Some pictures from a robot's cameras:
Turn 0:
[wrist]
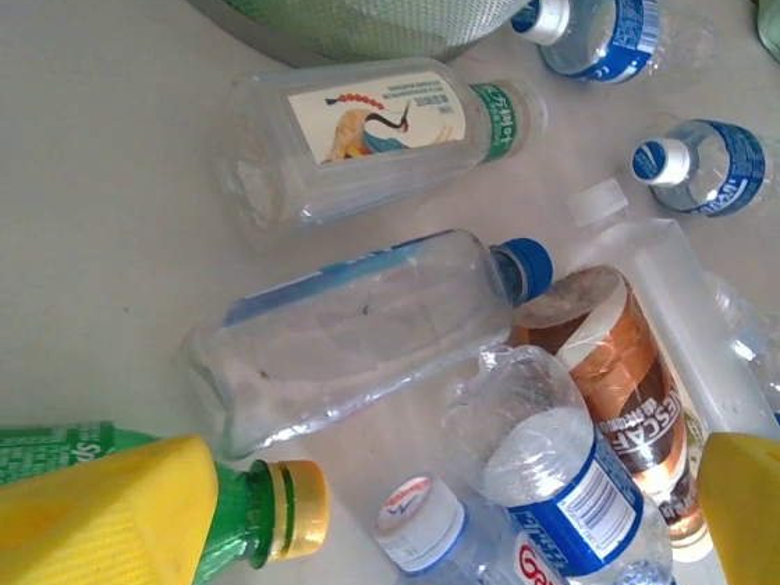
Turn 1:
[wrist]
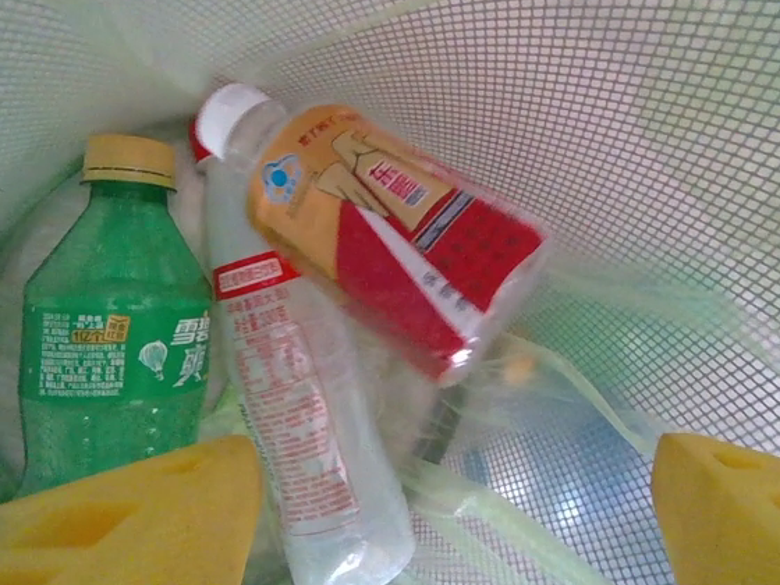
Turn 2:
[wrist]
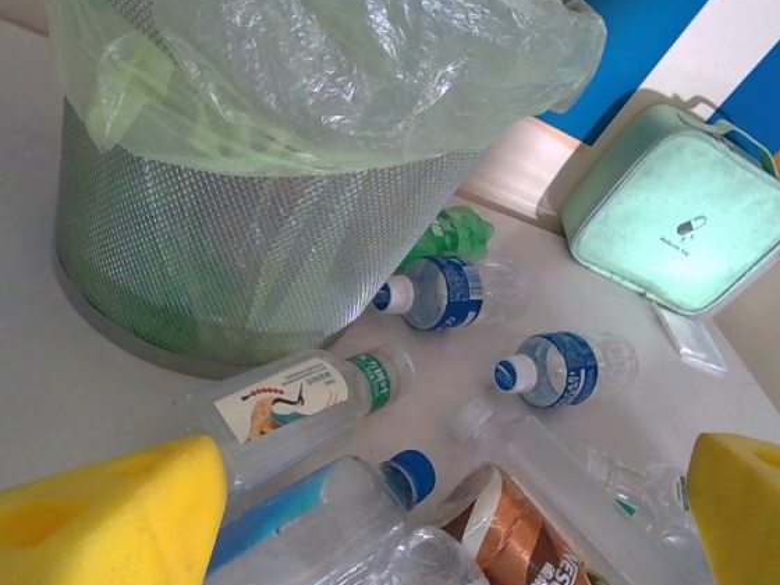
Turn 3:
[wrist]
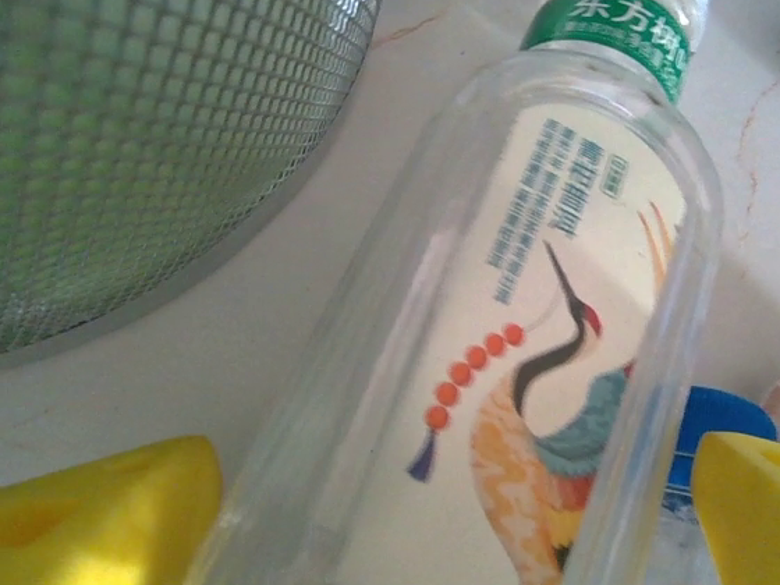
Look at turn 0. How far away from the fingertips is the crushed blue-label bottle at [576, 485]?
It's 14.1 cm.
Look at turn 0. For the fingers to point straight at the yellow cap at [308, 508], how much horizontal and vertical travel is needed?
I'd say 4.6 cm to the left and 7.4 cm down.
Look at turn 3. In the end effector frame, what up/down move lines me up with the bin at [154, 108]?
You need 6.1 cm up.
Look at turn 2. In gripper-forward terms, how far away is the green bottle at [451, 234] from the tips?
40.8 cm along the approach axis.
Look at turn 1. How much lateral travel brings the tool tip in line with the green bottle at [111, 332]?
Should be 11.2 cm to the left.
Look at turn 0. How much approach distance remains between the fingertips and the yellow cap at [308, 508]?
About 5.2 cm.
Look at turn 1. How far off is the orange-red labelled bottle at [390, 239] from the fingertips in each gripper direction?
It's 1.9 cm to the left, 0.7 cm up and 7.9 cm forward.
